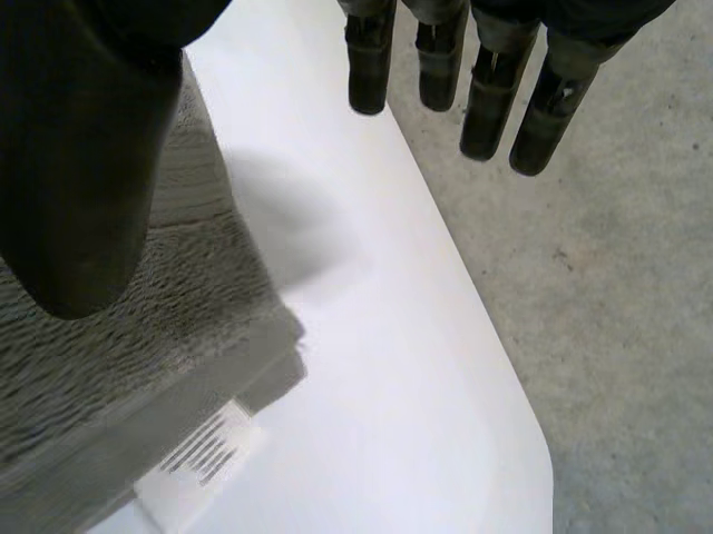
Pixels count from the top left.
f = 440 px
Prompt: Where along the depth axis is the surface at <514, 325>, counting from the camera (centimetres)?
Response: 55.3

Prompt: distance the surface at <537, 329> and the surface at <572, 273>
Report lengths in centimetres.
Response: 8.3

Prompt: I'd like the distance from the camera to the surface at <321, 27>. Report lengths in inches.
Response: 18.1

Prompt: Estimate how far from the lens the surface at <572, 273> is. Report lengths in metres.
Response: 0.510

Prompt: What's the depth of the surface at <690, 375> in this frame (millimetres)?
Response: 483

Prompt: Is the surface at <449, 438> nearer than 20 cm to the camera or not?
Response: nope

